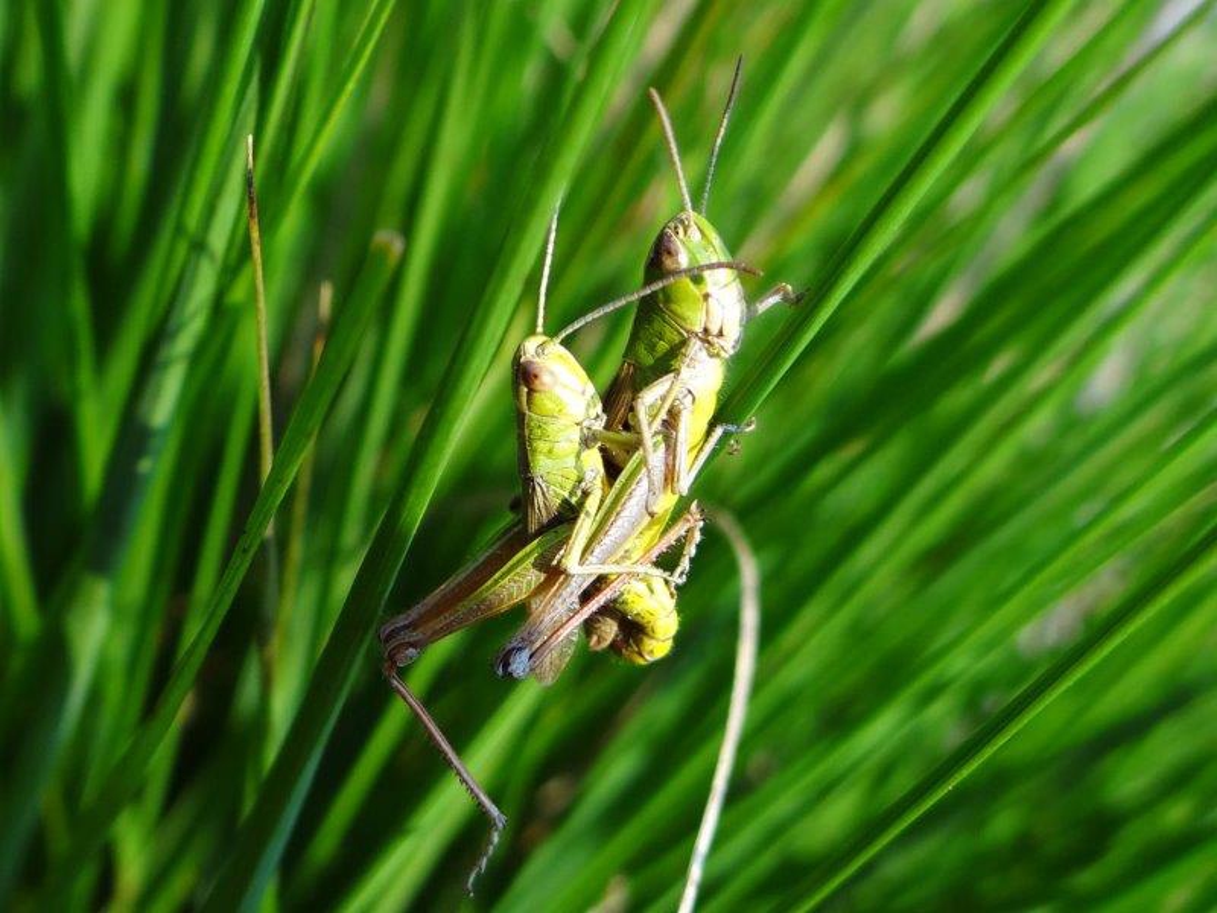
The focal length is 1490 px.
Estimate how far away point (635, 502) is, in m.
0.061
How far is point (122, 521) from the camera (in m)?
0.059
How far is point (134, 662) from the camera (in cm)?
6.5
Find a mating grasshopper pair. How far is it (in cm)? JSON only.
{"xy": [604, 470], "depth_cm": 6.6}
